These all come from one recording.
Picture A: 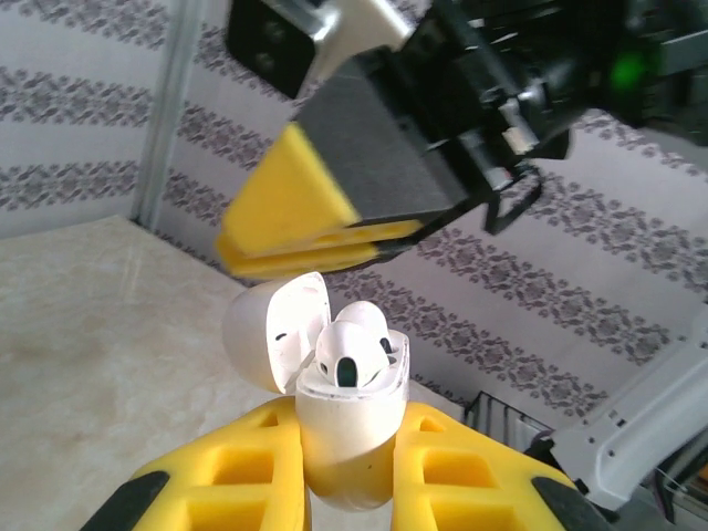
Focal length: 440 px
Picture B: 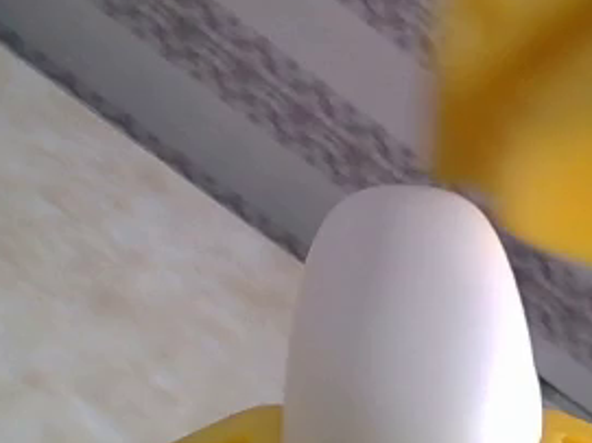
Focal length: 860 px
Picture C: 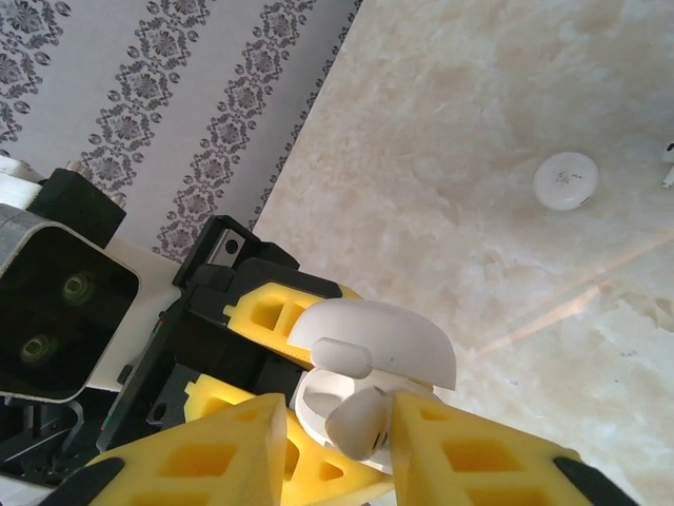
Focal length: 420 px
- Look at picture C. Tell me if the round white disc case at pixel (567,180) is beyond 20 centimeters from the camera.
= Yes
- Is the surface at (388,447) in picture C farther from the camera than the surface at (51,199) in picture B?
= No
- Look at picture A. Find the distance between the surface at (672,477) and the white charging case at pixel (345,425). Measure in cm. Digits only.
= 72.8
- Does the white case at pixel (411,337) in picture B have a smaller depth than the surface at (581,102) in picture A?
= Yes
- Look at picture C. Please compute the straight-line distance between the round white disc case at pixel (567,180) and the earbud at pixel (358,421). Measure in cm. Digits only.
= 32.2
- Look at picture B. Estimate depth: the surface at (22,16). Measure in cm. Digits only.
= 75.1
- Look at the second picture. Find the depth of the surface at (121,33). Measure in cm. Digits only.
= 73.5
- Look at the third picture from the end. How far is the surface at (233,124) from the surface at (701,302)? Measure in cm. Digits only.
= 77.9
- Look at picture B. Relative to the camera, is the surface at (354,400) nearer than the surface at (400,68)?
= Yes
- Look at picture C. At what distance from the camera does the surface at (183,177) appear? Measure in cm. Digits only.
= 61.7
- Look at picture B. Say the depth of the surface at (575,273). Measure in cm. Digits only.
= 72.6
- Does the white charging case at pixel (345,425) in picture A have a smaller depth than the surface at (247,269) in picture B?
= Yes
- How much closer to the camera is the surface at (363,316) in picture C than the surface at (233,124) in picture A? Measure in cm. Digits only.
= 66.3
